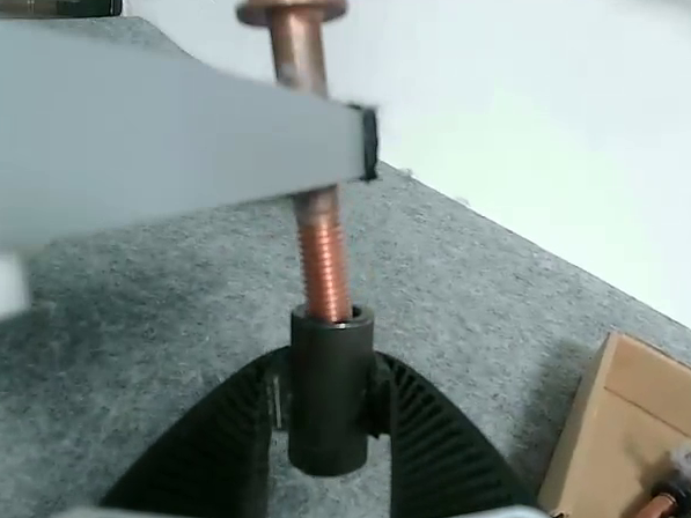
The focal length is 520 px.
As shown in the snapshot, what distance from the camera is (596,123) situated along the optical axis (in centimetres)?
40.9

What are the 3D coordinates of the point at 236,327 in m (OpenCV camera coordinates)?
(-0.061, 0.039, 0.294)

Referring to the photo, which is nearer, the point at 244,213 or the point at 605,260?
the point at 244,213

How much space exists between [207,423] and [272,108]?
0.055 m

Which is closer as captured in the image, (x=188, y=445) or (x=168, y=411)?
(x=188, y=445)

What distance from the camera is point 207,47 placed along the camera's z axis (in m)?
0.622

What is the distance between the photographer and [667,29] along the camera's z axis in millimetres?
360

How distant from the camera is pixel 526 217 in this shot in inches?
18.52

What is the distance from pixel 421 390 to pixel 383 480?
14.9cm

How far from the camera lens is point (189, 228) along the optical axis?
1.174 ft

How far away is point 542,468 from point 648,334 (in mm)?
194

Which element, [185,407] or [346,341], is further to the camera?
[185,407]

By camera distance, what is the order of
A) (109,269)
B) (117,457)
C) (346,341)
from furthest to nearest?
(109,269), (117,457), (346,341)

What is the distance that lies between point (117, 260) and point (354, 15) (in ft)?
1.079

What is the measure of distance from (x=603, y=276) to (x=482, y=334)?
0.564ft

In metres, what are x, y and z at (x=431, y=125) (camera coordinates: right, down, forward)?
(0.081, -0.126, 0.492)

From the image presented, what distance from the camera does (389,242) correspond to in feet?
1.351

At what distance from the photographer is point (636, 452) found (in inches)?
11.52

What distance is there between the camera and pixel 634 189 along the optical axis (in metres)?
0.410

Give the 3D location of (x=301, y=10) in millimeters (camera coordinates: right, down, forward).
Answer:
(-9, -48, 103)

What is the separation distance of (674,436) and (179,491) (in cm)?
33.3

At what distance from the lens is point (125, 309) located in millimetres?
285

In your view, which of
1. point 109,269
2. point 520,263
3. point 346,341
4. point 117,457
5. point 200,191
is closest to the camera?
point 200,191
